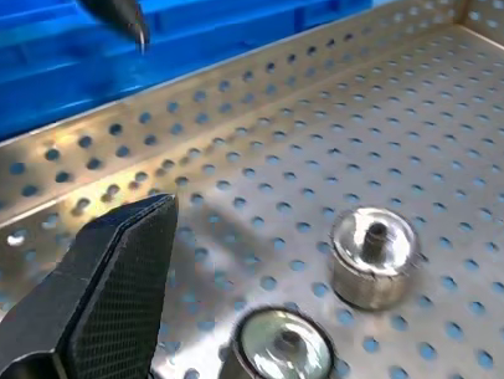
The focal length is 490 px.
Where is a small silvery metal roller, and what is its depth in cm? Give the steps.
Location: (375, 244)
Endpoints: (375, 208), (375, 308)
Size in pixels = 308 - 208 = 100 px
Real size ~ 3.9 cm
Depth = focal length * real size / size in pixels = 490 * 3.9 / 100 = 19.1 cm
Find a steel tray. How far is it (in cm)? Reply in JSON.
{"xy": [461, 97], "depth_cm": 29.4}
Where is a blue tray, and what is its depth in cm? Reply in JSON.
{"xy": [5, 57], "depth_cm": 22.4}
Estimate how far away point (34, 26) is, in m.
0.228
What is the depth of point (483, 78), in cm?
30.9
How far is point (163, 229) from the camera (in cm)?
9.0
